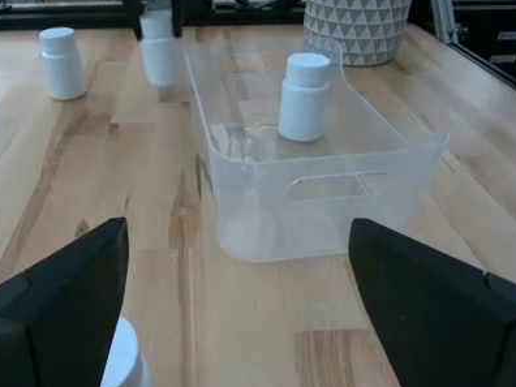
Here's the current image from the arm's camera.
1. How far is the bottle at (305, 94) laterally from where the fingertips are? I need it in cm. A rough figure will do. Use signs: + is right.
+8
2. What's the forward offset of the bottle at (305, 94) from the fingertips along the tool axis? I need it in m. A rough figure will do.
0.28
